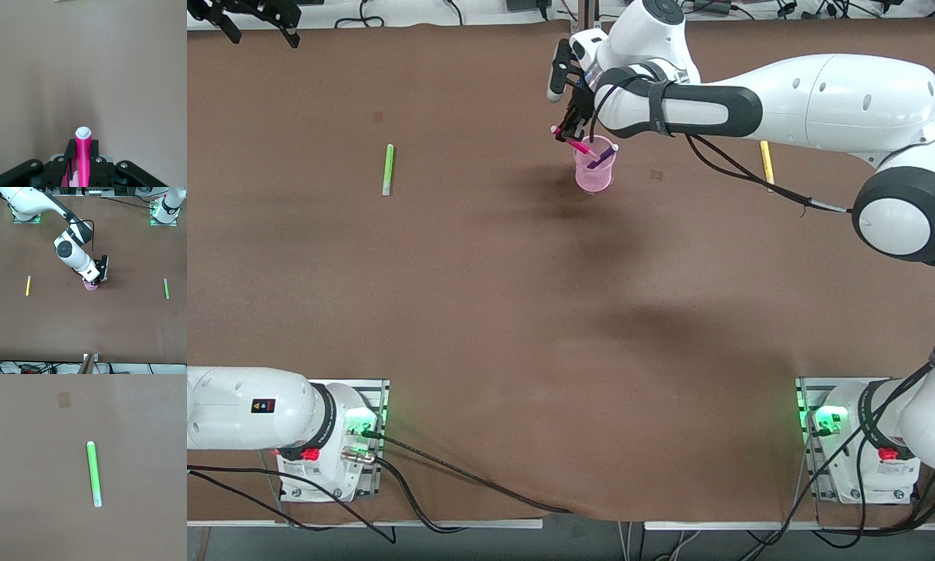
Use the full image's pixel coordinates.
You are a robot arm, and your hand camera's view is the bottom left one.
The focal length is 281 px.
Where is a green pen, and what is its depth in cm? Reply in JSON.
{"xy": [94, 473], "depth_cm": 56.8}
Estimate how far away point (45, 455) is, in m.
0.57
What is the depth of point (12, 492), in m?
0.58
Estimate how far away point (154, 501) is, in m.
0.57
